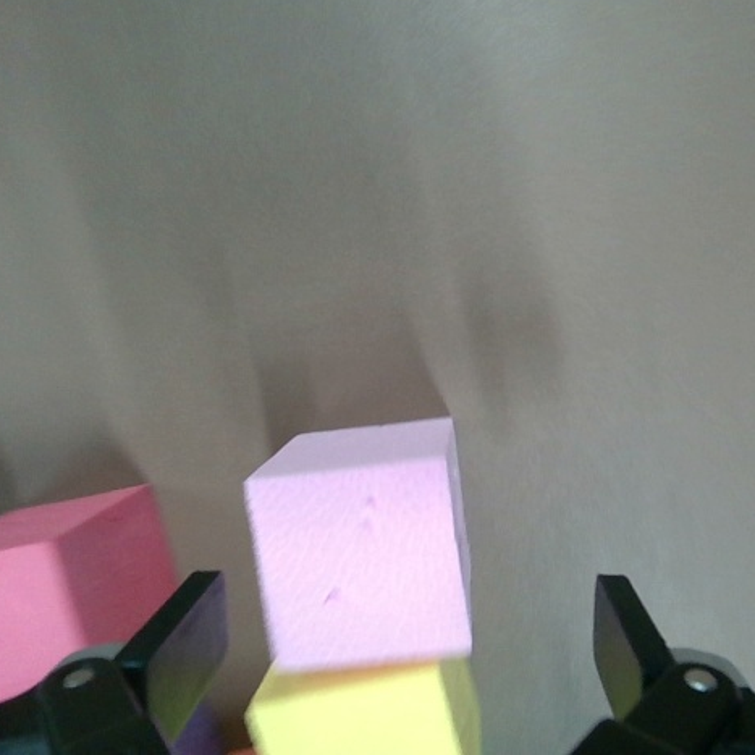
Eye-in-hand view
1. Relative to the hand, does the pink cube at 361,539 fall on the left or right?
Left, that's it.
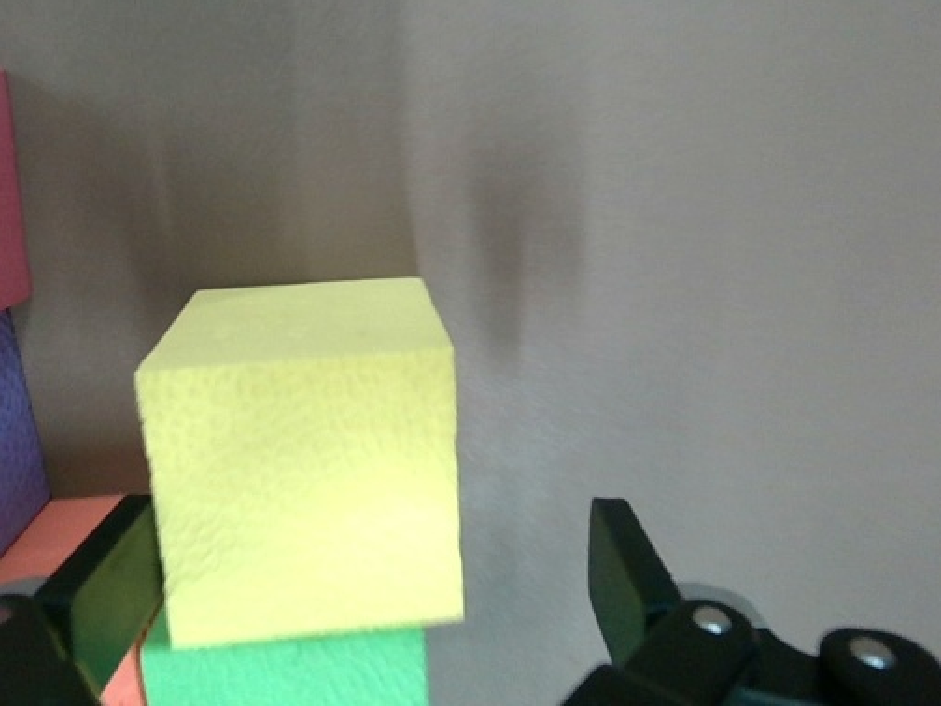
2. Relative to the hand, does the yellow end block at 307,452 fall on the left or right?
Left, that's it.
